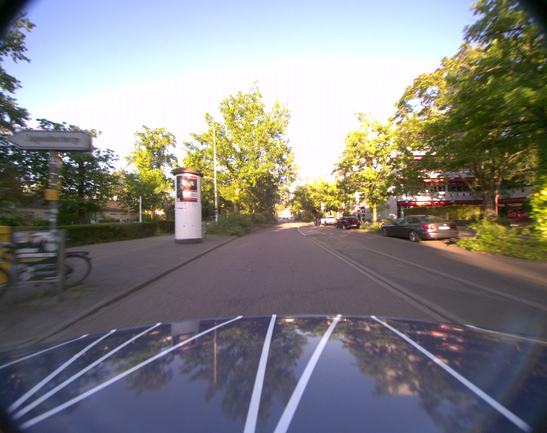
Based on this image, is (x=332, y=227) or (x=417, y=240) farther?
(x=332, y=227)

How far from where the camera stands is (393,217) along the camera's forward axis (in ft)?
116

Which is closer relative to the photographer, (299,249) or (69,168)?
(299,249)

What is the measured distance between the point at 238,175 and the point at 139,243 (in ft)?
45.8

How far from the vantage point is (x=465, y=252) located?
8135 mm

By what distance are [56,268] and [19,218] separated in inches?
434

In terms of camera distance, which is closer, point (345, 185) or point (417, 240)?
point (417, 240)

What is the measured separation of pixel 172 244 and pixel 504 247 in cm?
1472

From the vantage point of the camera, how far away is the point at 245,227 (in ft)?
64.9

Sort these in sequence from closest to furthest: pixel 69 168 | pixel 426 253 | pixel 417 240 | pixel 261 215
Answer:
1. pixel 426 253
2. pixel 417 240
3. pixel 69 168
4. pixel 261 215

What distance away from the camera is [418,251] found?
28.6ft

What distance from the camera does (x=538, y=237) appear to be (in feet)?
21.8

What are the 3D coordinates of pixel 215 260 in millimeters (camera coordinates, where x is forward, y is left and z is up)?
(7829, 2419, -1684)

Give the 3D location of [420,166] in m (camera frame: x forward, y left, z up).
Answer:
(19.59, -14.91, 5.30)

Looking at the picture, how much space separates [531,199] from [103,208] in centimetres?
2858

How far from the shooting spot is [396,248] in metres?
9.32

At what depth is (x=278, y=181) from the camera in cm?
2493

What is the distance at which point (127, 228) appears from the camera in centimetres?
1227

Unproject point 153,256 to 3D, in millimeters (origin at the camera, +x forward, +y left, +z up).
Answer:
(7943, 5024, -1578)

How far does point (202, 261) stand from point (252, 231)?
13974mm

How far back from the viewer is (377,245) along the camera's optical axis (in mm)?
10564

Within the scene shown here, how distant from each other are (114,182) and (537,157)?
28.5 meters

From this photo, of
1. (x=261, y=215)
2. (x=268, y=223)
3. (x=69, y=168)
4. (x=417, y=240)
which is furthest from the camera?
(x=268, y=223)
